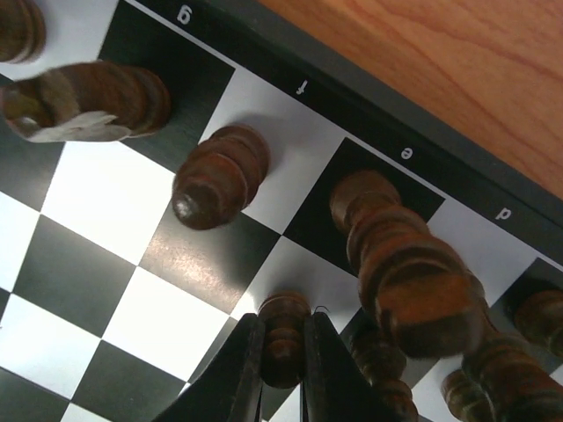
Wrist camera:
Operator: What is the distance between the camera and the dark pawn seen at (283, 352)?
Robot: 0.079 m or so.
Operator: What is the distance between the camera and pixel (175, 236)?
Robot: 0.099 m or so.
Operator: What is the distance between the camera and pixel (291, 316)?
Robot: 0.089 m or so.
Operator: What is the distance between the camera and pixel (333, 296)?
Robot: 0.101 m or so.
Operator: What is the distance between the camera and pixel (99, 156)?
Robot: 0.093 m or so.
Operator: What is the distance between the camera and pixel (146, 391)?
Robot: 0.117 m or so.
